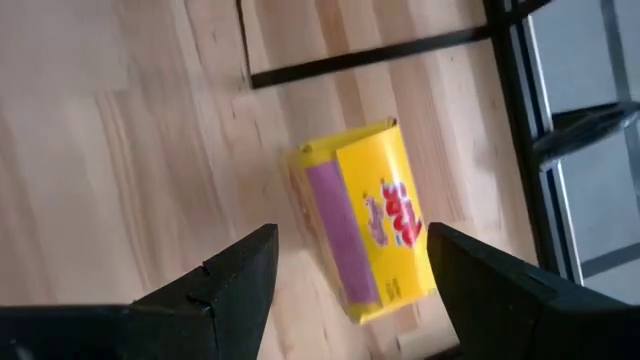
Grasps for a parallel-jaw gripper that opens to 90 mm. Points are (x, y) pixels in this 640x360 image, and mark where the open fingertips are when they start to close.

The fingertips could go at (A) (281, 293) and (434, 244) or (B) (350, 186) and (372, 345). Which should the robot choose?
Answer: A

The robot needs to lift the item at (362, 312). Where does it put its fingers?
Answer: [[267, 247], [436, 206]]

